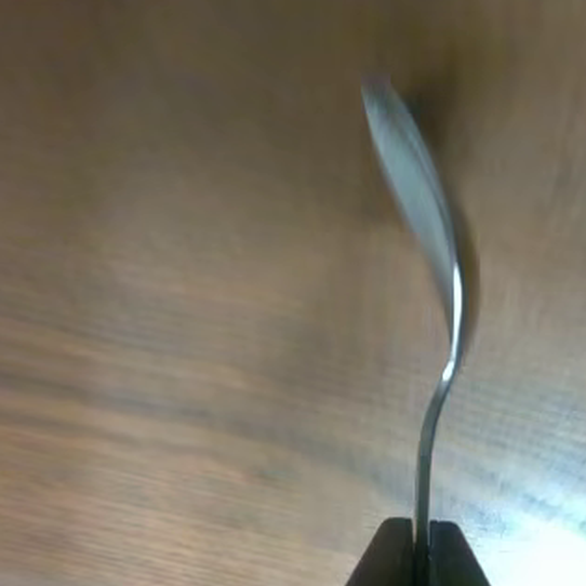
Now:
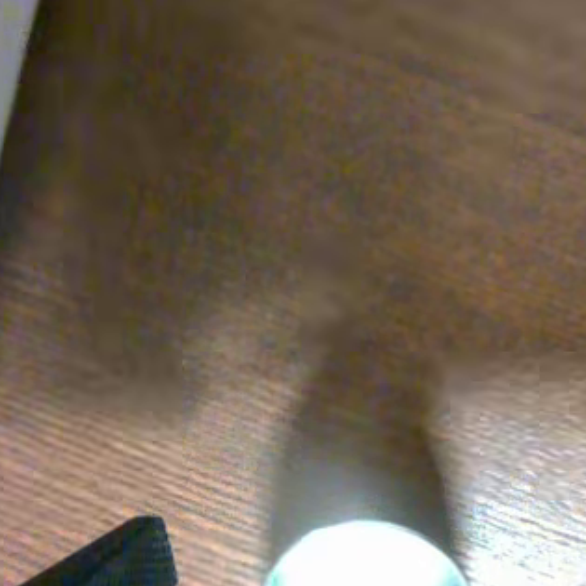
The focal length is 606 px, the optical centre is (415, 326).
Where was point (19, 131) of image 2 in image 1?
out of view
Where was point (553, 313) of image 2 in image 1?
out of view
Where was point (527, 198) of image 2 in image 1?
out of view
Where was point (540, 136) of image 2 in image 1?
out of view
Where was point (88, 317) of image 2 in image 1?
out of view
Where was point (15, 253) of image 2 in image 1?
out of view
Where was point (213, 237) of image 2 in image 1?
out of view
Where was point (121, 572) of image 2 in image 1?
on the gripper
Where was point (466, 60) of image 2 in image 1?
out of view
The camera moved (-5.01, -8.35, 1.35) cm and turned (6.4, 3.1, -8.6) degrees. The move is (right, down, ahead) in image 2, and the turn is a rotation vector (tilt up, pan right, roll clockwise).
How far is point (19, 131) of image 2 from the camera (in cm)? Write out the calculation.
Match in image 1: out of view, so can't triangulate
Depth by eye ~ 11.7 cm
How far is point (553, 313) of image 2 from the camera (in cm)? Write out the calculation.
Match in image 1: out of view, so can't triangulate
Depth by eye ~ 12.1 cm
